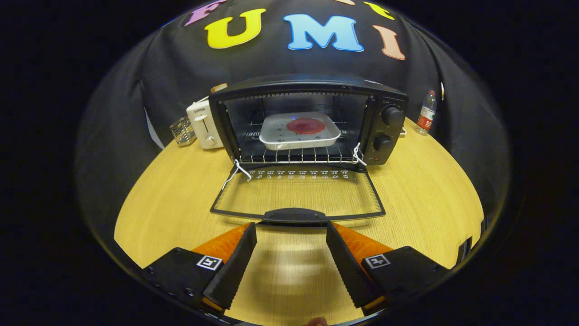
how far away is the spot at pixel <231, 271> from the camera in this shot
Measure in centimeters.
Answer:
6.8 cm
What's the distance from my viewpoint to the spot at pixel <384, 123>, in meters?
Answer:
0.195 m
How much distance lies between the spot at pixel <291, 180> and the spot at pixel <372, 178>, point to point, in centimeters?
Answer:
16.3 cm
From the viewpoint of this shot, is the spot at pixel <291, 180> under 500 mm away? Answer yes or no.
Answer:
Yes
